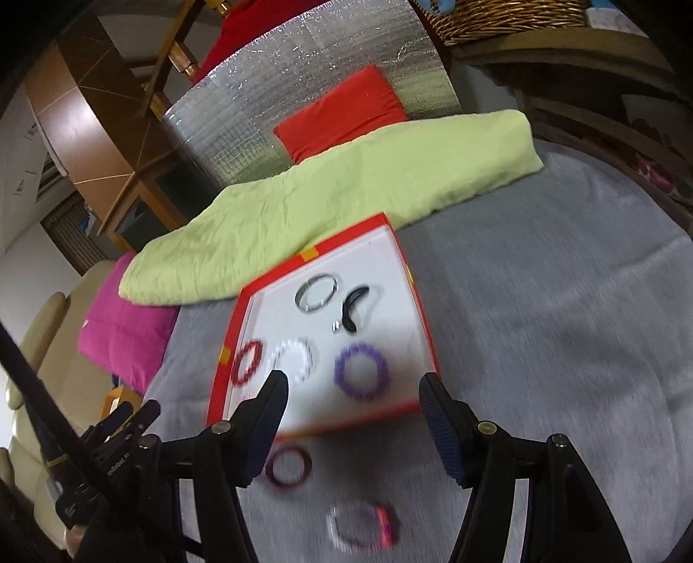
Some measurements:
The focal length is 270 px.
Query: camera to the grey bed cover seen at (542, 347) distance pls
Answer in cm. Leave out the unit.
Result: 17.8
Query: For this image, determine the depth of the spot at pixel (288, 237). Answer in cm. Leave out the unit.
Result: 41.1
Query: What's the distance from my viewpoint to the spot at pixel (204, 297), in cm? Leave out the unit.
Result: 46.6
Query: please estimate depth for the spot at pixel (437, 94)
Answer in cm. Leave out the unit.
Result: 63.3
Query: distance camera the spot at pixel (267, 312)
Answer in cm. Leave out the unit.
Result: 38.9
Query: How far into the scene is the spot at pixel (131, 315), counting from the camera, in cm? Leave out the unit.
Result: 49.9
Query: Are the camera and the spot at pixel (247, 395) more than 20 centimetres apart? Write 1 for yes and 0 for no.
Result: 1
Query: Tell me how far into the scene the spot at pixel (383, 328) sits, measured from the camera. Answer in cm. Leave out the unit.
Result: 26.5
